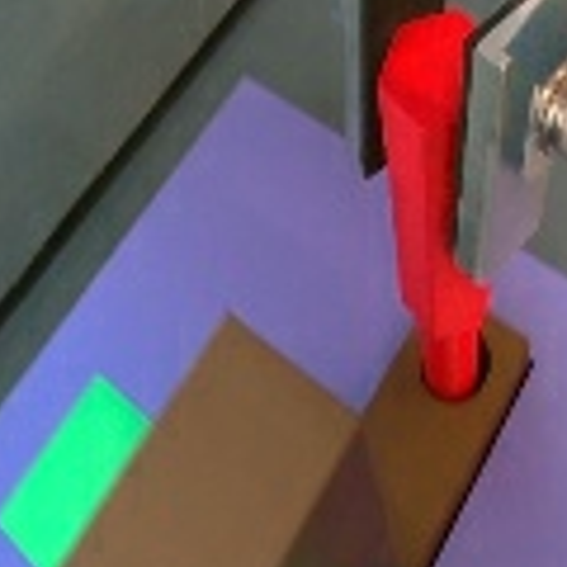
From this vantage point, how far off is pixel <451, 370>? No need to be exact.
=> around 18 centimeters
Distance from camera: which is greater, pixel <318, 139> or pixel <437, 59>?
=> pixel <318, 139>
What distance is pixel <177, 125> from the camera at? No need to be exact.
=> around 35 centimeters
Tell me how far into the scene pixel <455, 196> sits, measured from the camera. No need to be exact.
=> around 14 centimeters
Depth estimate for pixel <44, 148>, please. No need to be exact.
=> around 33 centimeters
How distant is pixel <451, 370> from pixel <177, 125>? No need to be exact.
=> around 20 centimeters
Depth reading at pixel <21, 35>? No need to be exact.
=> around 33 centimeters
